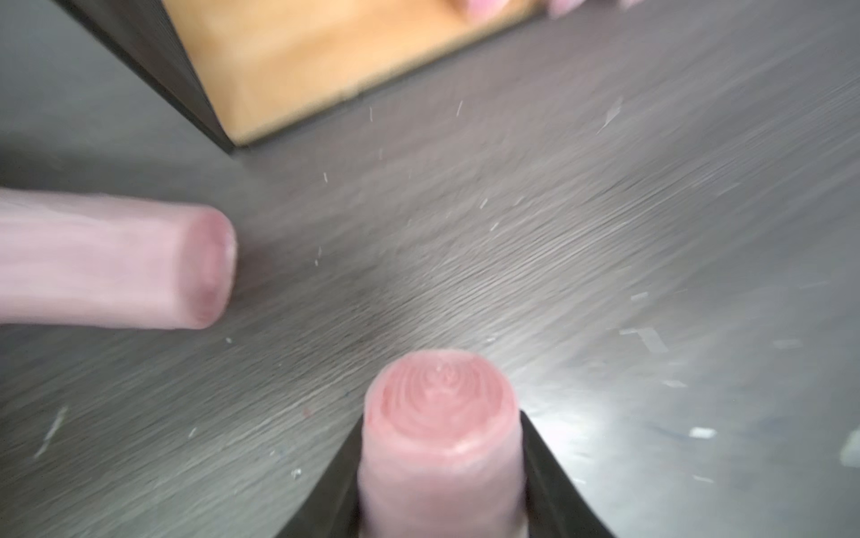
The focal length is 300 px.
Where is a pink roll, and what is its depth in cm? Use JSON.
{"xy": [105, 260], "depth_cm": 11.1}
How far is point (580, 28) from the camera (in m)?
0.203
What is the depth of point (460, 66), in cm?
18.7
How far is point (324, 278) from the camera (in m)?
0.160
